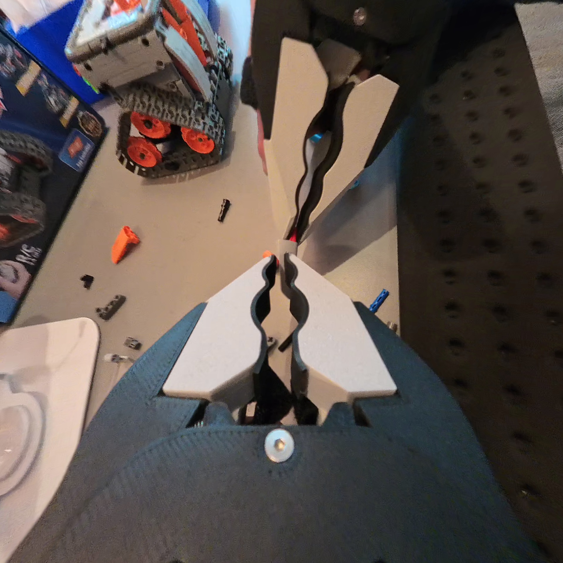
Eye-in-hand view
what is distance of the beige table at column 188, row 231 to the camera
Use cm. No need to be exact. Maybe 25 centimeters.
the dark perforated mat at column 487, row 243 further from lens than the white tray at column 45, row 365 No
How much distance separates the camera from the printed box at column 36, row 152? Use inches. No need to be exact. 12 inches or so.
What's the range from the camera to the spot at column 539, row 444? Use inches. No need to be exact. 5 inches.
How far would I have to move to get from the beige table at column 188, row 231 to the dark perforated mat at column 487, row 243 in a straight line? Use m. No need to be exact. I'd say 0.25 meters.
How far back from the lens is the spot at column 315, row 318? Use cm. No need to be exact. It's 9 centimeters away.
